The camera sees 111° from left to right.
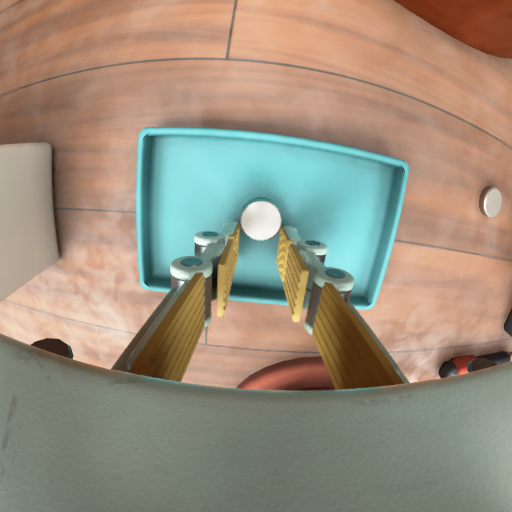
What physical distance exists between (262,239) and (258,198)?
1.32 inches

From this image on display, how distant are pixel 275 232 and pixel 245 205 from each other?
3.3 centimetres

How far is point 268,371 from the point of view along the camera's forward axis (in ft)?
0.912

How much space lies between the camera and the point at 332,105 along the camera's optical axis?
18.9cm

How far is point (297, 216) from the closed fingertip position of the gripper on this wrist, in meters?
0.048

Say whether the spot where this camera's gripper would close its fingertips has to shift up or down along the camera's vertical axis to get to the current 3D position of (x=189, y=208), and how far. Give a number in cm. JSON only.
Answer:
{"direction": "up", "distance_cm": 3.7}

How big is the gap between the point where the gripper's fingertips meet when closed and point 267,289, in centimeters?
5.3

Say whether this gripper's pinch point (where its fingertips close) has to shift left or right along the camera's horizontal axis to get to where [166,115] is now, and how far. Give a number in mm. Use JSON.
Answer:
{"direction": "left", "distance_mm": 78}

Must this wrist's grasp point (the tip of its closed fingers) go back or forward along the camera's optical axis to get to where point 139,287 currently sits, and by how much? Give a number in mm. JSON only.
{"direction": "forward", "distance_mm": 49}

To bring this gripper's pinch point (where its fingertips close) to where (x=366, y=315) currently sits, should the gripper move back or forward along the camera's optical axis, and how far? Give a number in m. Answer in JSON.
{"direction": "forward", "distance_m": 0.062}

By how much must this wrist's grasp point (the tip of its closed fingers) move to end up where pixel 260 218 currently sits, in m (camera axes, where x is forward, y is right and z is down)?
(0.009, 0.001, -0.027)

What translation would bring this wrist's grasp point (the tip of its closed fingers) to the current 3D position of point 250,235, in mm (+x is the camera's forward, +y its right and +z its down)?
(14, -7, -14)

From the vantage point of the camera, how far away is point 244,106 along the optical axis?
191 millimetres

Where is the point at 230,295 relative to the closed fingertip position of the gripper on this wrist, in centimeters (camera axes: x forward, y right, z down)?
(2.4, -2.4, 3.7)

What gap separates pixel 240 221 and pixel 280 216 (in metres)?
0.032

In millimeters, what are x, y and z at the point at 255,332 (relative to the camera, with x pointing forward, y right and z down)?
(268, -1, 80)

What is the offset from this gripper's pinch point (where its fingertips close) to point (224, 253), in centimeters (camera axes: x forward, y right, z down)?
(-5.6, -2.0, 0.2)

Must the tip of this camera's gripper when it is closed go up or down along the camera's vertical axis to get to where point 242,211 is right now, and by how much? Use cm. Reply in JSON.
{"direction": "up", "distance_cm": 3.2}

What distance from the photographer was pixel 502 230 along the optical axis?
0.226m

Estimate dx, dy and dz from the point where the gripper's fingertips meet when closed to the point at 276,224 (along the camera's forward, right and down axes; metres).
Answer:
(0.010, 0.014, -0.022)
